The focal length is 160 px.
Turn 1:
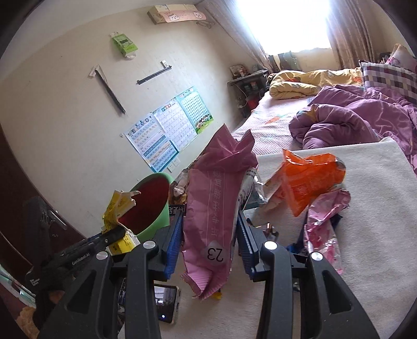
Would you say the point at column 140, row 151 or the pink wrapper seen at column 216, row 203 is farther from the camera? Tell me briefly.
the point at column 140, row 151
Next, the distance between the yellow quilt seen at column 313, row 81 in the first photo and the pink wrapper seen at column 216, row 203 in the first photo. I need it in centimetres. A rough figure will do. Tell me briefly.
roughly 183 centimetres
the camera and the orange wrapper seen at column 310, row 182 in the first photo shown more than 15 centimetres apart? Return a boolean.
True
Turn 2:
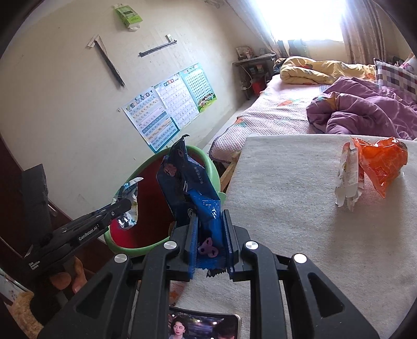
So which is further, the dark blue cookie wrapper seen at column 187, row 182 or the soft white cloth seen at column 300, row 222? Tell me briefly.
The soft white cloth is deeper.
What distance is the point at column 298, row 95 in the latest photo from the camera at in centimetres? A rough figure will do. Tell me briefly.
109 centimetres or so.
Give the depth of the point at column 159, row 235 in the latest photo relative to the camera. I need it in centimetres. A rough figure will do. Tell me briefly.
The camera is 39 centimetres from the point at column 159, row 235 in the latest photo.
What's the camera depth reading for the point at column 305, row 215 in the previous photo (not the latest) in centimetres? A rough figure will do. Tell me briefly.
Maybe 22 centimetres.
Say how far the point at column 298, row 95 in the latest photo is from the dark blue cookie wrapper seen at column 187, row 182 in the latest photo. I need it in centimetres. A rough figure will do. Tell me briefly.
142 centimetres
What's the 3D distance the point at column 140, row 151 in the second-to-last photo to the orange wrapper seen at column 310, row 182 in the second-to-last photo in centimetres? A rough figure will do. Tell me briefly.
I'd say 157 centimetres.
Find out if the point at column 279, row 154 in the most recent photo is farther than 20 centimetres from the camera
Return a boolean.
True
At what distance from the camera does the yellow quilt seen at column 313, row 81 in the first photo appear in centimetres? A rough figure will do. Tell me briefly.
Roughly 119 centimetres from the viewpoint.
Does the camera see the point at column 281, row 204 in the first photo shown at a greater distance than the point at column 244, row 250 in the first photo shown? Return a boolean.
True
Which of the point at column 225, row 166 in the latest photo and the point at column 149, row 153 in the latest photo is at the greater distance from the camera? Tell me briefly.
The point at column 149, row 153 in the latest photo is the more distant one.
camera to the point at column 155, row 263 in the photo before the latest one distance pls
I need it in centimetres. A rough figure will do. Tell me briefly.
It's about 7 centimetres away.
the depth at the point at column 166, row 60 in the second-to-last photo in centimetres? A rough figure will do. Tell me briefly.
The depth is 158 centimetres.
